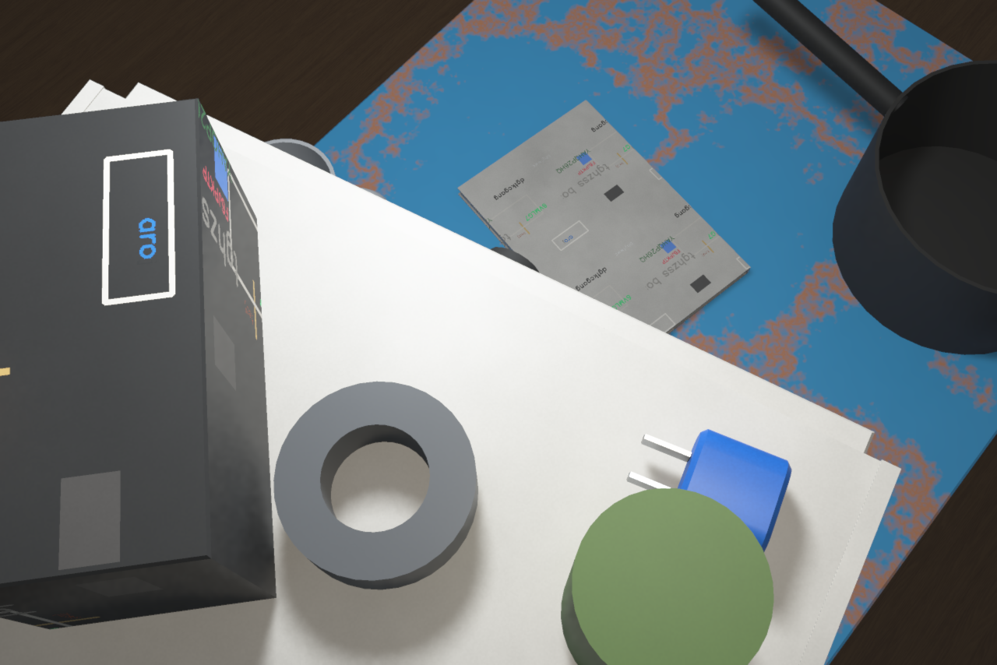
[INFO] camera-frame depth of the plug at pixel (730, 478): 29 centimeters
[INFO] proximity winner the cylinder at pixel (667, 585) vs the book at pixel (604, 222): the cylinder
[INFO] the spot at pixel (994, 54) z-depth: 180 centimeters
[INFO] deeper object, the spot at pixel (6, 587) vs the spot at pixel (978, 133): the spot at pixel (978, 133)
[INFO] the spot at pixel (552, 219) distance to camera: 84 centimeters
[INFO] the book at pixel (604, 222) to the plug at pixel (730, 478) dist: 56 centimeters
